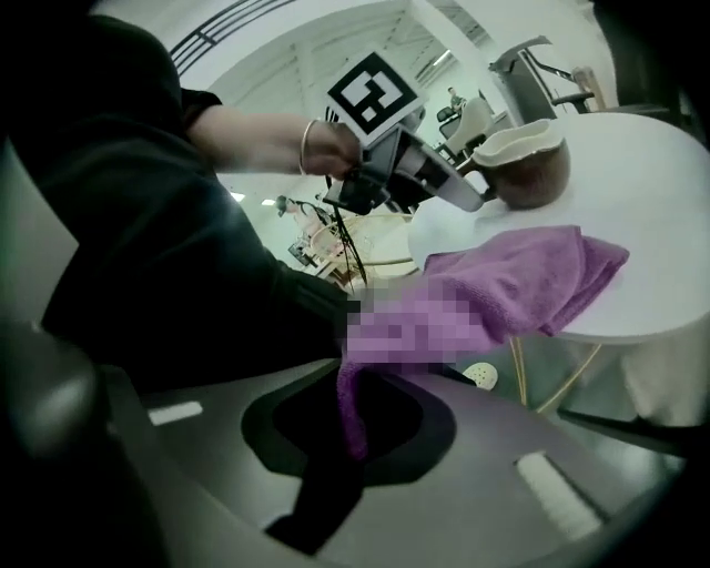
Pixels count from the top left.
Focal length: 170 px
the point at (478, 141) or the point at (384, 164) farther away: The point at (478, 141).
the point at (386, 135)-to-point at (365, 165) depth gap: 2.3 cm.
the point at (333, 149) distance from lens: 15.6 cm.
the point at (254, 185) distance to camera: 348.0 cm.
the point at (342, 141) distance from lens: 14.7 cm.
